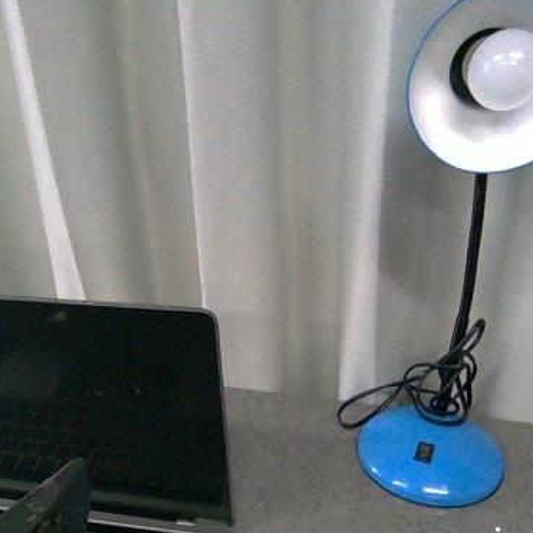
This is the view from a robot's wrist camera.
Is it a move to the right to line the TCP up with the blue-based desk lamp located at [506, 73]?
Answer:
Yep
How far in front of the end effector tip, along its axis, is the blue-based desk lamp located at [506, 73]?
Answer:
About 0.324 metres along the axis.
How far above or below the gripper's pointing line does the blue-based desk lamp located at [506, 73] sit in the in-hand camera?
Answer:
Around 0.040 metres up, I think.
